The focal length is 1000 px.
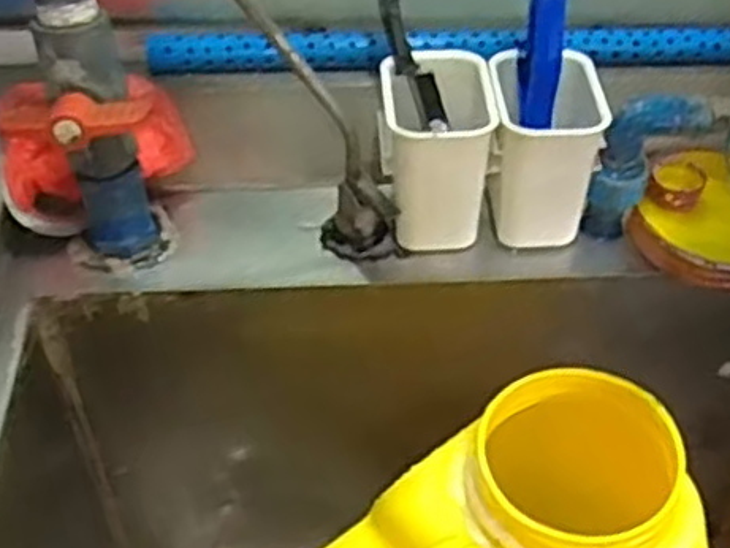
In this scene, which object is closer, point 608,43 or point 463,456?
point 463,456

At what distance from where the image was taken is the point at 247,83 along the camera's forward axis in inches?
29.20

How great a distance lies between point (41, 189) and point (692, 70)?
0.481 metres

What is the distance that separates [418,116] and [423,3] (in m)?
0.118

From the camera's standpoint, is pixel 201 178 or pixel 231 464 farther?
pixel 231 464

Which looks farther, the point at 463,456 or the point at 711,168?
the point at 711,168

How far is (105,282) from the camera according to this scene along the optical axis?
2.304 ft

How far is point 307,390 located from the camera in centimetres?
106.5

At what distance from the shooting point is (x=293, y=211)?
732 mm

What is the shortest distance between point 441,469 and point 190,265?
251 mm

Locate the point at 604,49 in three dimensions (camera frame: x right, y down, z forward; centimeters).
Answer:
(17.9, -16.8, 73.2)

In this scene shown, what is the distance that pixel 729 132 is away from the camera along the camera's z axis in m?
0.658

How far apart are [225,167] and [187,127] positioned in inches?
1.62

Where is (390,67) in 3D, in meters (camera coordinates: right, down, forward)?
(0.017, -0.139, 0.667)

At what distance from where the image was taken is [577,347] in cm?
96.7

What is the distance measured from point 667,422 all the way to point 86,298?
391 mm

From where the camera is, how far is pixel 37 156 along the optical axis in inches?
27.37

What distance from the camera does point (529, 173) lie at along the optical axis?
652mm

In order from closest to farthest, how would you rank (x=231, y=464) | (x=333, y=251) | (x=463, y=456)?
1. (x=463, y=456)
2. (x=333, y=251)
3. (x=231, y=464)

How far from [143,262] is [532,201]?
271 mm

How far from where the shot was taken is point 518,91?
2.202 ft

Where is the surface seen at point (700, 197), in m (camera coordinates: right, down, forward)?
(0.251, -0.057, 0.732)

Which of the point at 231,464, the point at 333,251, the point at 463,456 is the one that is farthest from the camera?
the point at 231,464
